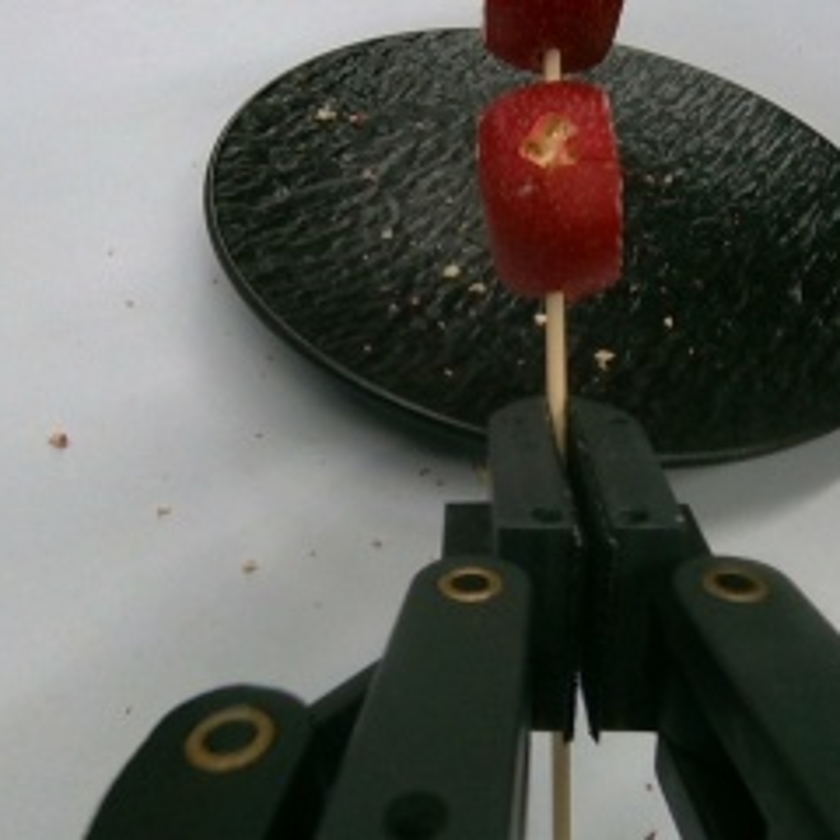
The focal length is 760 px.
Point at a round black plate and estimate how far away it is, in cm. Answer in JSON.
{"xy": [743, 341], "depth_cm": 20.5}
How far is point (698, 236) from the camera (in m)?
0.240
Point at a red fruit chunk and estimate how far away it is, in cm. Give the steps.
Location: (547, 148)
Edges: (551, 85), (551, 292)
Size in the image = 292 - 85 = 207 px
Physical size ~ 2.3 cm
Distance from the camera = focal length * physical size / size in the image = 760 * 2.3 / 207 = 8.4 cm
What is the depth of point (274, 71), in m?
0.294
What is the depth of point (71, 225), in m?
0.222
